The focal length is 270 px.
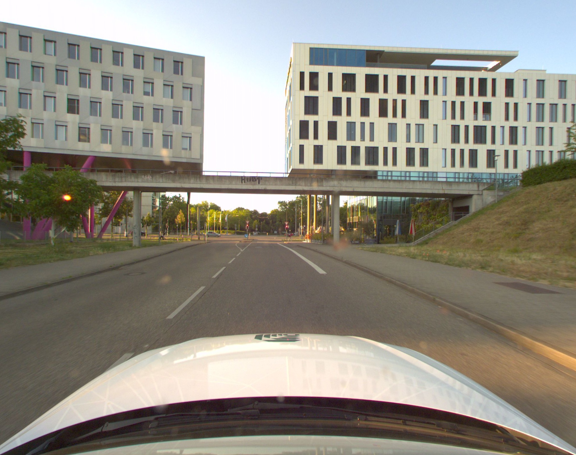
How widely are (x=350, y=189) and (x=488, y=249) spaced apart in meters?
13.2

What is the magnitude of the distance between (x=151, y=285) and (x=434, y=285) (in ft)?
24.7

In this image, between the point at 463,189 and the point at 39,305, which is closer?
the point at 39,305

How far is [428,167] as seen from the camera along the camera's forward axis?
40.8 meters

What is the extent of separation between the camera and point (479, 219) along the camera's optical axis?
23712mm

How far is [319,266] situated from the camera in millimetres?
11778

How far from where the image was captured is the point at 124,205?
5882cm

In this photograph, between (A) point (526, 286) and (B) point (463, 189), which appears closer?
(A) point (526, 286)

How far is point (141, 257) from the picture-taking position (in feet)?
51.0

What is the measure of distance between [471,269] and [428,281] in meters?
3.35

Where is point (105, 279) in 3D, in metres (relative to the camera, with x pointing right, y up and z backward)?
(-6.15, -1.73, -8.87)

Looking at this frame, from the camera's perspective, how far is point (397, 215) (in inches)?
1588

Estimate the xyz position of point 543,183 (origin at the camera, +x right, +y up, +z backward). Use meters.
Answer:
(21.19, 3.59, -24.17)

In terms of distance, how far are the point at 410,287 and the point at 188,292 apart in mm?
5516

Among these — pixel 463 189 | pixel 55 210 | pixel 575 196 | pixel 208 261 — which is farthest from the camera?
pixel 463 189

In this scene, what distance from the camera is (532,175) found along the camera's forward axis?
1002 inches

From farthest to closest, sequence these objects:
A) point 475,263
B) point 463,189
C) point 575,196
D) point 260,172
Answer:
point 463,189 > point 260,172 > point 575,196 > point 475,263

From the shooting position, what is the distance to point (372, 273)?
374 inches

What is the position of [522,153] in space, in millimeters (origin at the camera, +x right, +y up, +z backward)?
(34034, 10688, -42228)

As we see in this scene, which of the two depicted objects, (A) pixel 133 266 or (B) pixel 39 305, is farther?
(A) pixel 133 266

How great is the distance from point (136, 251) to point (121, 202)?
3526 centimetres

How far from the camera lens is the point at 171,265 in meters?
12.5

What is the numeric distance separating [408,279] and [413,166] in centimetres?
3732
